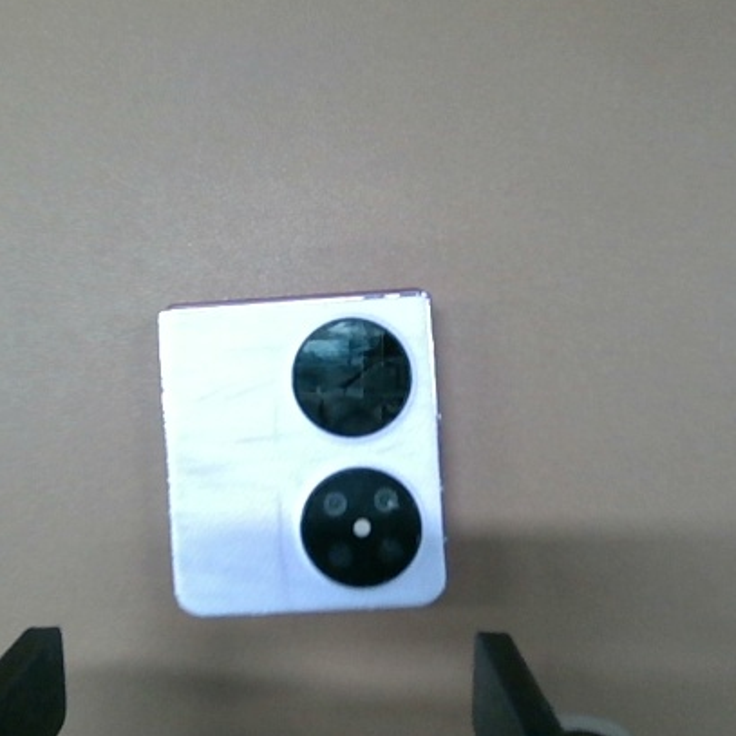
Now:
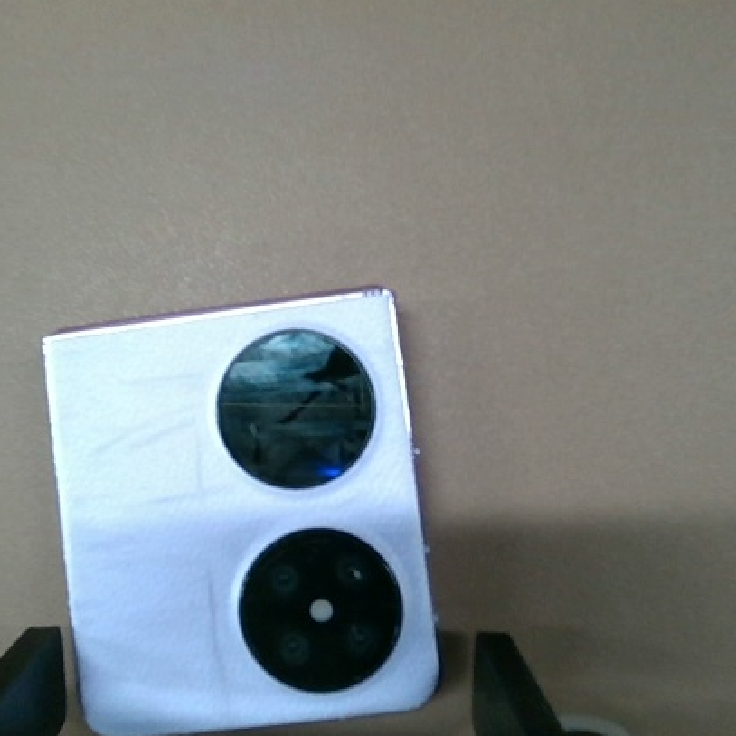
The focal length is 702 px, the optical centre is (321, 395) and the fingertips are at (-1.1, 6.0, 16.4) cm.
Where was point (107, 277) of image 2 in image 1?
[204, 266]
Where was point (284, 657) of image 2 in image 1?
[332, 560]
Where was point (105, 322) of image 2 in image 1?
[207, 302]
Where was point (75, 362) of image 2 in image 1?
[184, 331]
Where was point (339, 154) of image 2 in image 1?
[388, 174]
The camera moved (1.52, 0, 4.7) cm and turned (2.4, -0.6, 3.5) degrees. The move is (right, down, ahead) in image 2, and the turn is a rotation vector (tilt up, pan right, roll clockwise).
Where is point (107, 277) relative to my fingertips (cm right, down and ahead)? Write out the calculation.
Same point in image 1: (204, 266)
Lens distortion: small
Without the rotation = (204, 266) rotated by (-2.4, 0.6, -3.5) degrees = (206, 303)
Parallax in x = 206 - 107 = 99 px
Pixels from centre = 206 - 321 = -115 px
Depth = (focal length × move right - pixels from centre × move ahead) / parallax = (702 × 1.52 - (-115) × 4.7) / 99 = (1067.04 - (-540.5)) / 99 = 1607.54 / 99 = 16.2 cm
Right of the camera = (x - centre x) × depth / focal length = (107 - 321) × 16.2 / 702 = -4.9 cm
Down from the camera = (y - centre y) × depth / focal length = (277 - 395) × 16.2 / 702 = -2.7 cm
From the fingertips = (right, down, depth) - fingertips = (-4.9, -2.7, 16.2) - (-1.1, 6.0, 16.4) = (-3.8, -8.7, -0.2) cm
Would the fingertips close on that exact spot? no
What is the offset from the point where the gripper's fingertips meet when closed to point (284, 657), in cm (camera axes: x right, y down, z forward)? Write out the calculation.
Same point in image 1: (332, 560)
Lens distortion: small
Without the rotation = (332, 560) rotated by (-2.4, 0.6, -3.5) degrees = (351, 590)
Parallax in x = 351 - 284 = 67 px
Pixels from centre = 351 - 321 = 30 px
Depth = (focal length × move right - pixels from centre × move ahead) / parallax = (702 × 1.52 - 30 × 4.7) / 67 = (1067.04 - 141) / 67 = 926.04 / 67 = 13.8 cm
Right of the camera = (x - centre x) × depth / focal length = (284 - 321) × 13.8 / 702 = -0.7 cm
Down from the camera = (y - centre y) × depth / focal length = (657 - 395) × 13.8 / 702 = 5.2 cm
From the fingertips = (right, down, depth) - fingertips = (-0.7, 5.2, 13.8) - (-1.1, 6.0, 16.4) = (0.4, -0.8, -2.6) cm
Would the fingertips close on that exact spot? maybe
